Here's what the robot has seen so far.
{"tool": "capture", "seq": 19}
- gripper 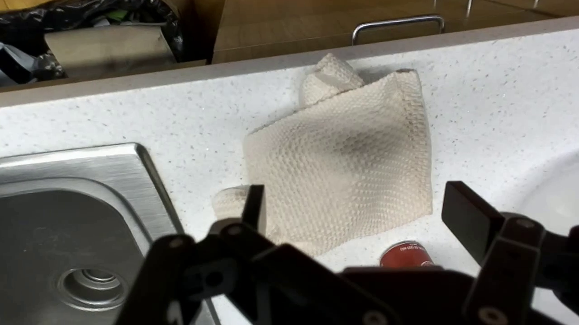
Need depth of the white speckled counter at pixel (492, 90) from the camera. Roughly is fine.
29 cm
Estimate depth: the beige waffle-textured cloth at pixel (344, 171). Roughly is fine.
26 cm
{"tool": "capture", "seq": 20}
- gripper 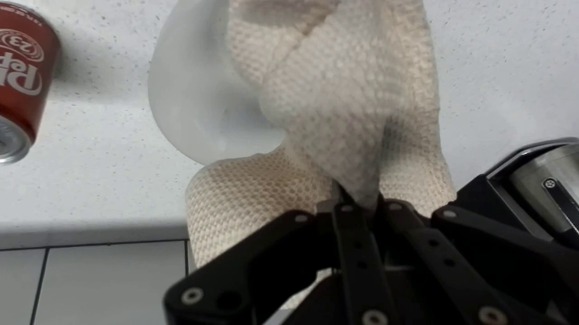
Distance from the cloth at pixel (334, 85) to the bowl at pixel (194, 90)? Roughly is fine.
15 cm
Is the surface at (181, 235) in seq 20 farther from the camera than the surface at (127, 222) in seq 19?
yes
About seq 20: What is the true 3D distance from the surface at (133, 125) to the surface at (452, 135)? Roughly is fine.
44 cm
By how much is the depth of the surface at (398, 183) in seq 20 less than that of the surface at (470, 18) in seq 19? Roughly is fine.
30 cm
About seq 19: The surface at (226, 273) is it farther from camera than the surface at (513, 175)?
no
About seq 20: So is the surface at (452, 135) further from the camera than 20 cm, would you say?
yes
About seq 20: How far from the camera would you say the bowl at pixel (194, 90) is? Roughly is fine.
24 cm
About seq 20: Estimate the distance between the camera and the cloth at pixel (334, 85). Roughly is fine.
13 cm
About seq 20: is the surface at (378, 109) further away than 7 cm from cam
yes
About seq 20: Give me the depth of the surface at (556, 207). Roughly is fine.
55 cm
